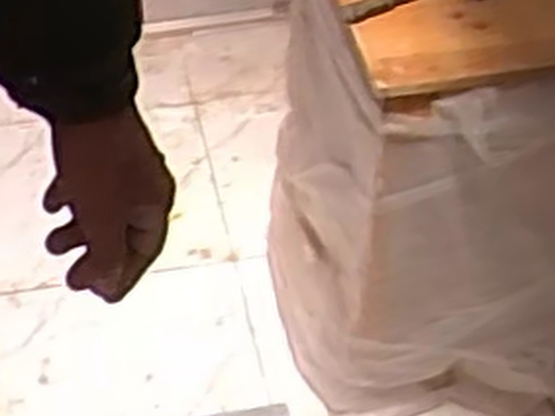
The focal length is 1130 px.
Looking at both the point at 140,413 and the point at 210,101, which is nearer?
the point at 140,413

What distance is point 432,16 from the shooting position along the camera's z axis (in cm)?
156.2

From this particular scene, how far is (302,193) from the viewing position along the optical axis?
203.4 cm

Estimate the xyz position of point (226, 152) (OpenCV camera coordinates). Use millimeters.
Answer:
(-104, -114, 2322)

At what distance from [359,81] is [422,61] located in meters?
0.099

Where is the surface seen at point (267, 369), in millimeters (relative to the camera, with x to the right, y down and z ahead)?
(-18, 288, 2023)

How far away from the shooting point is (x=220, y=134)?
2361 mm

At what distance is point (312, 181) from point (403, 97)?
438mm

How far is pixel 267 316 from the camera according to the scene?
2113mm

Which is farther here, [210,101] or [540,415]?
[210,101]

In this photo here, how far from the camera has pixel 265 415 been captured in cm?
180.9

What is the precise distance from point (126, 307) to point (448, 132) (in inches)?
32.89

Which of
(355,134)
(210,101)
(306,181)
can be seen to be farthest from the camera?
(210,101)

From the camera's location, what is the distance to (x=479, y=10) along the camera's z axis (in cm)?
158.7

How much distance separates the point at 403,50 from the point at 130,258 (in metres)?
0.998

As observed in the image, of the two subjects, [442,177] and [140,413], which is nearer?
[442,177]

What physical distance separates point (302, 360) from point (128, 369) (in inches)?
12.78

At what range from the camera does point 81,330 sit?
2140 mm

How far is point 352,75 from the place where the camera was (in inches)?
63.93

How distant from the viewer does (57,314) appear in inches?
84.69

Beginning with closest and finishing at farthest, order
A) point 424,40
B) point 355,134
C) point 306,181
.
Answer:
1. point 424,40
2. point 355,134
3. point 306,181

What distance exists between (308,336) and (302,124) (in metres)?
0.380

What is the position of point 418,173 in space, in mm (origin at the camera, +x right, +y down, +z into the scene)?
(202, -49, 1631)
